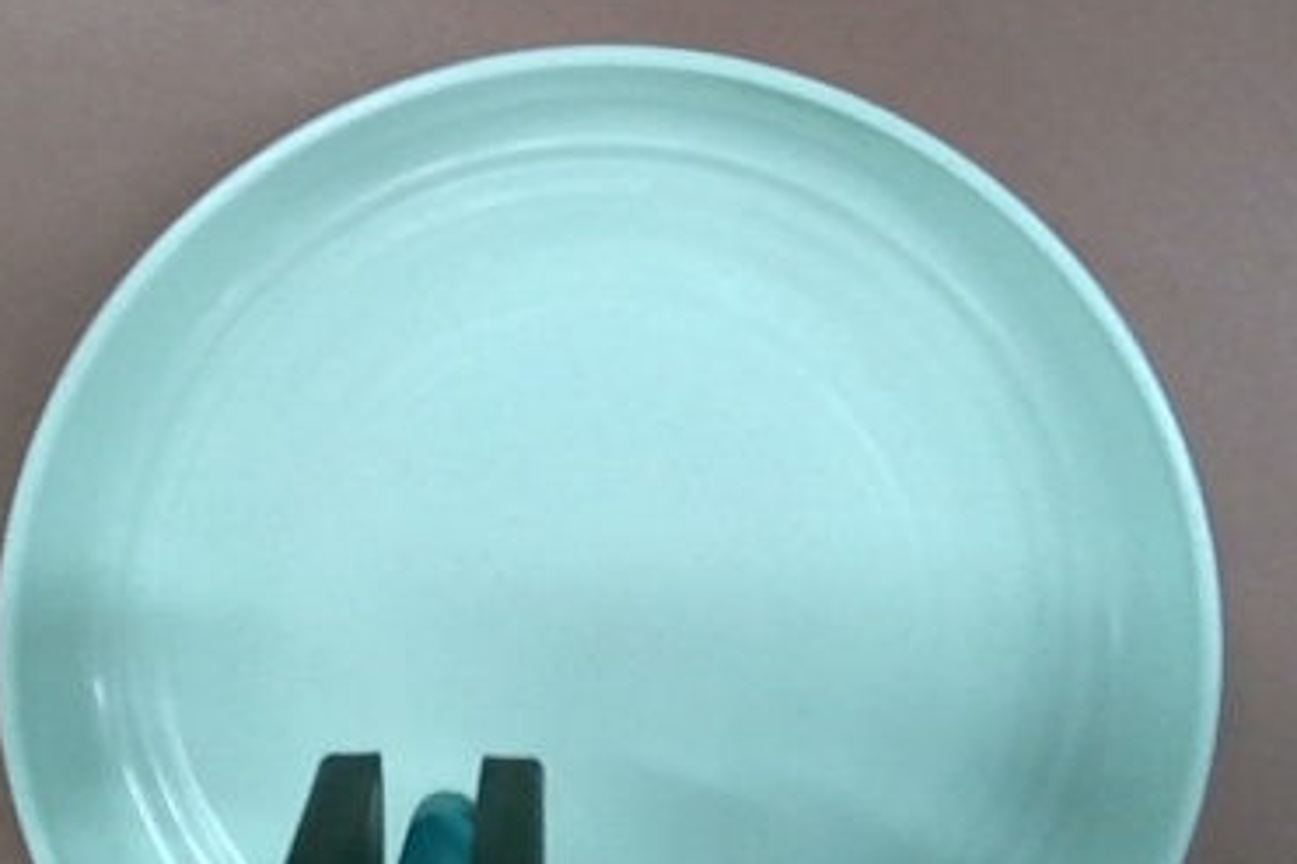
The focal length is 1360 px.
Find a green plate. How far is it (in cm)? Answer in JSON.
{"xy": [631, 418], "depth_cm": 23.6}
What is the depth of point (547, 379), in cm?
23.6
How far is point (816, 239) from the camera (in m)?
0.228
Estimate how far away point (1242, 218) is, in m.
0.238
